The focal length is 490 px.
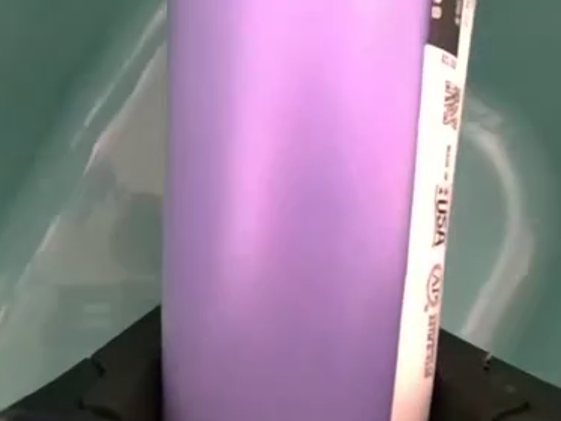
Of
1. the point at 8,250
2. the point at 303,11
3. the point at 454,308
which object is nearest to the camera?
the point at 303,11

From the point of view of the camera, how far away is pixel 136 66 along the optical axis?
0.15 meters

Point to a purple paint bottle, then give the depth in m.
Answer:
[289,220], 0.062 m

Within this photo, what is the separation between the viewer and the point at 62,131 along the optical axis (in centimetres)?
14.5

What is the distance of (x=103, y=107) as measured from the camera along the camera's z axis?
0.15 metres

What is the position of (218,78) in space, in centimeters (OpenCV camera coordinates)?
(-0.8, -1.7, 6.3)

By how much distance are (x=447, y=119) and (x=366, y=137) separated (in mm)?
13

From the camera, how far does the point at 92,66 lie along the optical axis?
14.6cm

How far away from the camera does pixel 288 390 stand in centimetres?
6.4

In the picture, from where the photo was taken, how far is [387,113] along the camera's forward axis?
0.206ft

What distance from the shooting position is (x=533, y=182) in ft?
0.56

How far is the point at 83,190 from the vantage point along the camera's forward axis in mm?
148

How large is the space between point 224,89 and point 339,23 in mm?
16

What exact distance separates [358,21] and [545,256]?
137 mm

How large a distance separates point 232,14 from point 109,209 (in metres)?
0.10

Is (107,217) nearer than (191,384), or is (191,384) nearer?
(191,384)

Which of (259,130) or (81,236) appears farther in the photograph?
(81,236)

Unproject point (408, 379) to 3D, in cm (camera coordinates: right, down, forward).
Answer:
(1.8, 2.3, 6.8)
